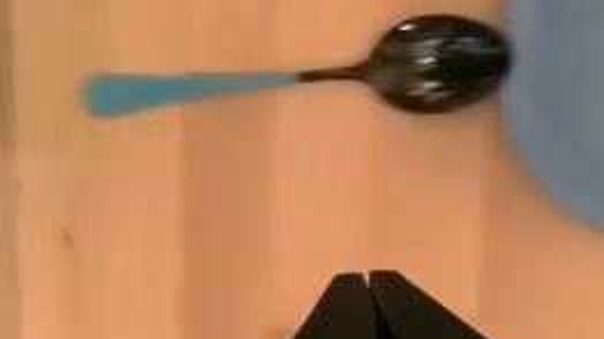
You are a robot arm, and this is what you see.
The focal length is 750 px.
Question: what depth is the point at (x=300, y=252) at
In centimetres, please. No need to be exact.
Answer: 35 cm

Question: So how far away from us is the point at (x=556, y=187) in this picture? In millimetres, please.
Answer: 302 mm

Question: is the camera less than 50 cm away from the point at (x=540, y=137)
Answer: Yes

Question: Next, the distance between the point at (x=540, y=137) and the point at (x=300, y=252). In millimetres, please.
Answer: 118 mm

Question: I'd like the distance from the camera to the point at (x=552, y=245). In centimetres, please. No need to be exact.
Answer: 32 cm

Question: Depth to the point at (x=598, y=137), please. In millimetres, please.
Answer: 306 mm

